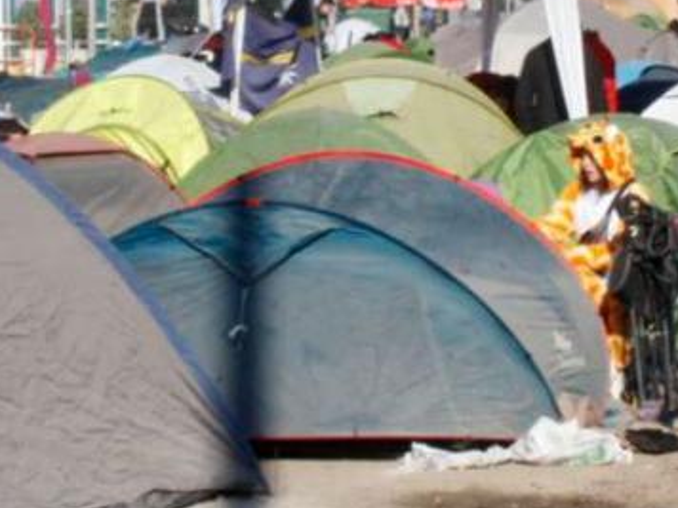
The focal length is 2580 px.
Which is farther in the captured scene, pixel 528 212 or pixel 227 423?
pixel 528 212

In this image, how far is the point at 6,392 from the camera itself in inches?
343

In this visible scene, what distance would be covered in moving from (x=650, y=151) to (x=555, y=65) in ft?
16.5

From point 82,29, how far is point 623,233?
3577cm

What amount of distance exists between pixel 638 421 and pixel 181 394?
2376mm

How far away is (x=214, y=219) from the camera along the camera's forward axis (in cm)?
1044

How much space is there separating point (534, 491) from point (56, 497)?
179 cm

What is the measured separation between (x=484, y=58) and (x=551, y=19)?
5.67 metres

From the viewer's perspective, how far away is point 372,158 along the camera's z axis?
10729 millimetres

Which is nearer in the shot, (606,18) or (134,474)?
(134,474)

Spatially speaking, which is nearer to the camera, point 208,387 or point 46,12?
point 208,387

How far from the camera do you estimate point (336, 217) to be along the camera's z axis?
33.8 ft

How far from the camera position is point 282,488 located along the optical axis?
9645 millimetres

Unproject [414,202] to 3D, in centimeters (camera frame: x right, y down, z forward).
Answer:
(31, -21, 1058)

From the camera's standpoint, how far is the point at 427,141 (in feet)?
50.5

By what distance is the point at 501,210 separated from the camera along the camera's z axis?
35.0ft

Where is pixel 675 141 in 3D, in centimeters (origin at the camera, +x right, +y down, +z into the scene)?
(174, -58, 1327)

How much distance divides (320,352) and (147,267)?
809 mm

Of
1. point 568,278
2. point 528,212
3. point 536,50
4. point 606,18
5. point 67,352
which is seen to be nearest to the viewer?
point 67,352

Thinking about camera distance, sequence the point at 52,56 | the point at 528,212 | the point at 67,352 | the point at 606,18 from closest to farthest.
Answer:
1. the point at 67,352
2. the point at 528,212
3. the point at 606,18
4. the point at 52,56

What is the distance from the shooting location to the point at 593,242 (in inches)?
447

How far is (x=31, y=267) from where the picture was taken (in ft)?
29.1

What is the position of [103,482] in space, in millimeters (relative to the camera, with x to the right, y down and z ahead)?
(-804, 783, 8956)
